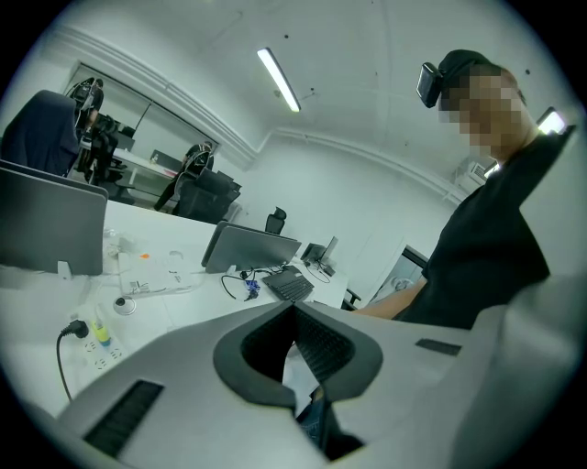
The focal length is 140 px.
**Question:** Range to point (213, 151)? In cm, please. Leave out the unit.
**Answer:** 291.1

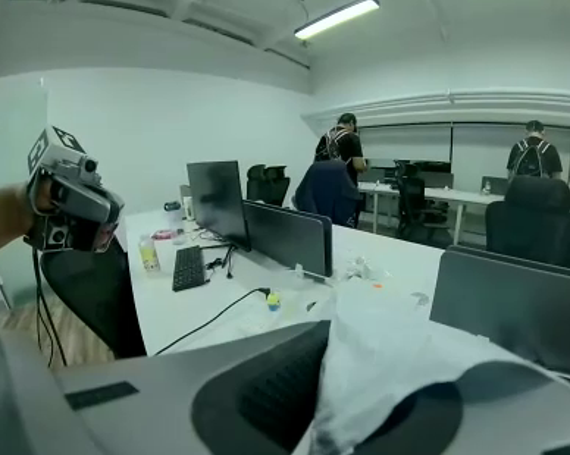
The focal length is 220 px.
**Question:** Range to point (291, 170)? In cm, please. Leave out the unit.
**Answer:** 409.1

